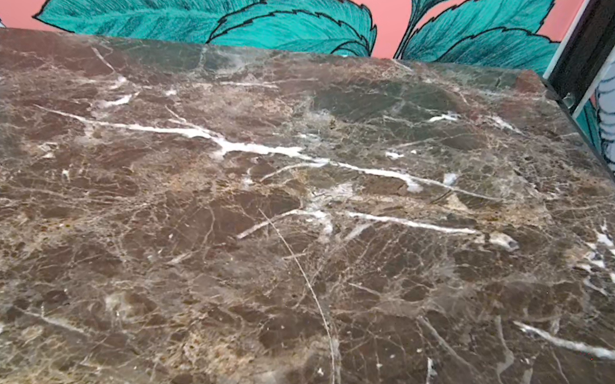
Point [511, 360] has a depth from the camera of 18.2 centimeters.
Point [425, 296] has a depth from the camera of 20.5 centimeters.
Point [583, 274] has a depth from the camera of 22.5 centimeters.
Point [394, 104] has a depth from the camera of 33.8 centimeters.
Point [344, 198] has a depth from the camera of 25.4 centimeters.
Point [253, 153] has a depth from the camera of 27.9 centimeters.
